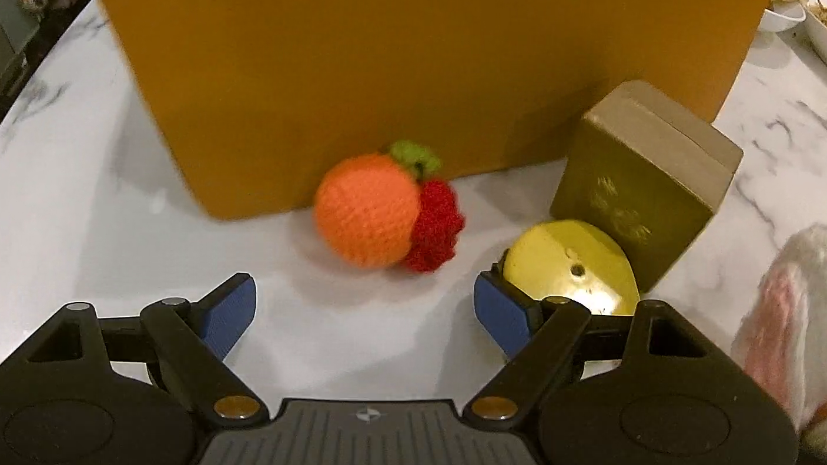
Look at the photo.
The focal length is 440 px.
**Moving sideways at a steady speed, the box located at 649,172 would exit the picture quickest by heading which way, right or left?**
right

**If this photo were placed immediately to the right of another photo, would the box located at 649,172 be closer to the join than to this photo's outer edge?**
no

